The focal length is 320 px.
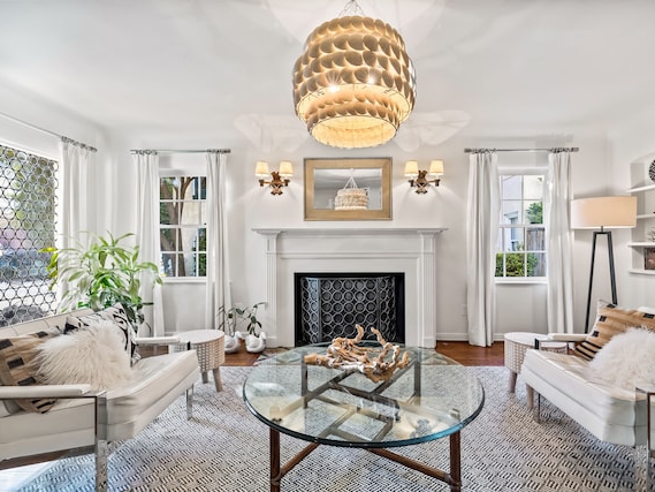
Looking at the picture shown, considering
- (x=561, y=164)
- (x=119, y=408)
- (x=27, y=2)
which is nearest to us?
(x=119, y=408)

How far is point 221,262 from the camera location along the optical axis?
3922mm

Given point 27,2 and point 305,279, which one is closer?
point 27,2

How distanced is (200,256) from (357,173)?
87.2 inches

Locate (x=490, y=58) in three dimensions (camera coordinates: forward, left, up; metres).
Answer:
(2.33, -1.21, 1.38)

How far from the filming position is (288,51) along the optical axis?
91.8 inches

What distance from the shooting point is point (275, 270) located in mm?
3797

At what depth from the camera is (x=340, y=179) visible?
155 inches

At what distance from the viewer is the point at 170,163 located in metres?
4.12

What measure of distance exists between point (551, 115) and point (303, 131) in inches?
107

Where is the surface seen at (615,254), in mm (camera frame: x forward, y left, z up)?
(3581, -3329, -94)

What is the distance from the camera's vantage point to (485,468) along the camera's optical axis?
1.65 metres

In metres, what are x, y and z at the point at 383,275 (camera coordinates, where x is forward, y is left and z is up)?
(3.77, -0.67, -0.35)

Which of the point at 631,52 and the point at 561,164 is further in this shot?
the point at 561,164

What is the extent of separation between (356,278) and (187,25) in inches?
106

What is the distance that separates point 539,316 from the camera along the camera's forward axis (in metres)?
3.80

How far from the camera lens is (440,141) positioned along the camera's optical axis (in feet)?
12.5

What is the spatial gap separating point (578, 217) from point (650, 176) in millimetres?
919

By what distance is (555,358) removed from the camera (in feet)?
6.46

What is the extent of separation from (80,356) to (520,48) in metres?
3.28

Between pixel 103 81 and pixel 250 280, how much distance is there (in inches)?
93.5

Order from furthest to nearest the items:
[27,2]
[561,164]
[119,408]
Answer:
[561,164]
[27,2]
[119,408]

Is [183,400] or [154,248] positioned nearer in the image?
[183,400]
